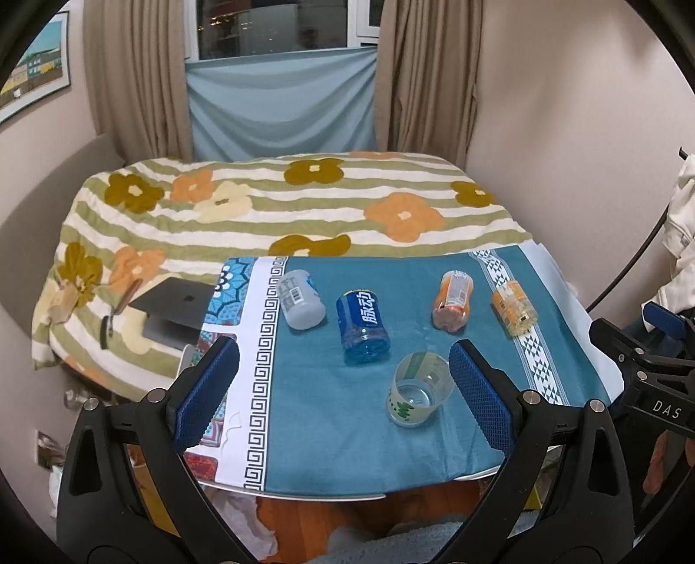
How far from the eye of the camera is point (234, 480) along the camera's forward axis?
0.230 meters

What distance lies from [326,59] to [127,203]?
1.238 metres

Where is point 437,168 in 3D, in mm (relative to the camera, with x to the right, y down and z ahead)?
(469, -505, 1254)

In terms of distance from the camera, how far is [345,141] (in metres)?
1.530

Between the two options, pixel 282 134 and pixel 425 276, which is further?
pixel 282 134

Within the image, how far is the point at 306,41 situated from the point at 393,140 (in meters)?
0.807

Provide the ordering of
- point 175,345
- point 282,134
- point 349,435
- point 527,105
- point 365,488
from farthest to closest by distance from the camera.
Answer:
point 282,134
point 527,105
point 175,345
point 349,435
point 365,488

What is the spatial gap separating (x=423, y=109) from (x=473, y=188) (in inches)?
23.45

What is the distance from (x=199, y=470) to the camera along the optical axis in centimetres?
23.0

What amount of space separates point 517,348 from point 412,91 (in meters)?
1.386

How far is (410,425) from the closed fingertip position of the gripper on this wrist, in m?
0.247

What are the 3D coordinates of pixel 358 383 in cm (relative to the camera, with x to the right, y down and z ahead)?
(1.7, 16.1, 34.3)

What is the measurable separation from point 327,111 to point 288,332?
1405 mm

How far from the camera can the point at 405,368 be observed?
27.8 centimetres

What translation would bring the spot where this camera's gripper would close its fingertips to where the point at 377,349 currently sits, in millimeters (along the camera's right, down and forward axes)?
(43, 78, 218)

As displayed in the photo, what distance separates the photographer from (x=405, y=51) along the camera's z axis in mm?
1054

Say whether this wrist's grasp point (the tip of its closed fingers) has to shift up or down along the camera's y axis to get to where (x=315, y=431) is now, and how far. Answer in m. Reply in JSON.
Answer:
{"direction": "down", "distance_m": 0.176}

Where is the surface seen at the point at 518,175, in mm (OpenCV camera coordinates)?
(808, -424, 1013)

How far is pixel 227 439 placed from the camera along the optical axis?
0.272 meters

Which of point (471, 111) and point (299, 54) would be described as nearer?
point (299, 54)

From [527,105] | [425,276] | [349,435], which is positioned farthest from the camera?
[527,105]

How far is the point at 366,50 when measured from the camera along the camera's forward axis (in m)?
1.135

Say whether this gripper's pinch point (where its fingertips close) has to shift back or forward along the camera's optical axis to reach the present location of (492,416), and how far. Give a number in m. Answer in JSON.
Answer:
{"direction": "back", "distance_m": 0.060}

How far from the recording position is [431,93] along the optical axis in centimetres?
121.8

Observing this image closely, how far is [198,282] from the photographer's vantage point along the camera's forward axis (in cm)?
69.7

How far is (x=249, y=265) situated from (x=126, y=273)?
0.611 metres

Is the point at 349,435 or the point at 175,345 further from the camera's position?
the point at 175,345
